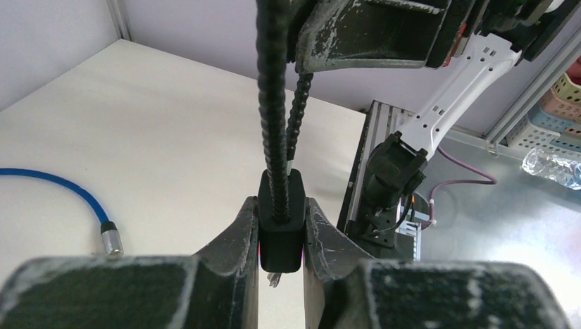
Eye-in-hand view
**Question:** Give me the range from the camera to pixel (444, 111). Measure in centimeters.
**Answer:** From the viewpoint of this photo, pixel (444, 111) is 44.5 centimeters away.

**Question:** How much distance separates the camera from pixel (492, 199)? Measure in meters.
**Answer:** In this image, the depth of pixel (492, 199) is roughly 0.633 meters.

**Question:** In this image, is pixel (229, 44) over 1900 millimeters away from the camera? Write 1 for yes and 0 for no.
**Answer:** 0

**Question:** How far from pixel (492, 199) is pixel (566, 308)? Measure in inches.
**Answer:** Measured in 3D, the distance from pixel (566, 308) to pixel (492, 199) is 8.5 inches.

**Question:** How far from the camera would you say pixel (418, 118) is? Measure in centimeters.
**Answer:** The z-distance from the camera to pixel (418, 118) is 46.7 centimeters.

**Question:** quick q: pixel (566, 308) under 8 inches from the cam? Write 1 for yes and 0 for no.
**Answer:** 0

